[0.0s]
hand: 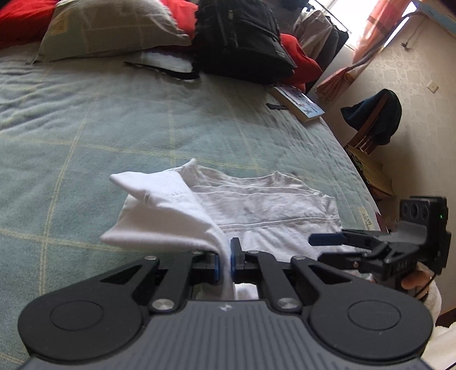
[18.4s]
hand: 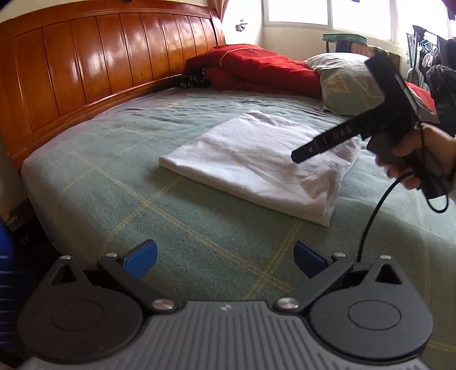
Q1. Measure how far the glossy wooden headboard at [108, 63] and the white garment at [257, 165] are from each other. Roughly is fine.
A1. approximately 824 mm

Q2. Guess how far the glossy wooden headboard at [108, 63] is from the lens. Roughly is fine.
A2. approximately 662 mm

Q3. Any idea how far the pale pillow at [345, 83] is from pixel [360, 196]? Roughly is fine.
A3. approximately 537 mm

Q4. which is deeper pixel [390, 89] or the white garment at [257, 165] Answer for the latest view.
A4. the white garment at [257, 165]

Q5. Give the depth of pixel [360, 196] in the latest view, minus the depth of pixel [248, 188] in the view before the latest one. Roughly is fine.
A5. -119 mm

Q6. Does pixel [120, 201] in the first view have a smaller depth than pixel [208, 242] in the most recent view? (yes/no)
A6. no

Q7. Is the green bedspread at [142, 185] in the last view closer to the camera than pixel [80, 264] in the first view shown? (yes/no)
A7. no

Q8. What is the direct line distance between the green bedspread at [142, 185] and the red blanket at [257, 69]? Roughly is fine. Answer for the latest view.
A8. approximately 735 mm

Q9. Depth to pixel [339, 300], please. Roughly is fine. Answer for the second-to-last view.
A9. approximately 58 mm

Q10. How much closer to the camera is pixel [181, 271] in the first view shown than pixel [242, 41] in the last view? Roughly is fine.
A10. 1654 mm

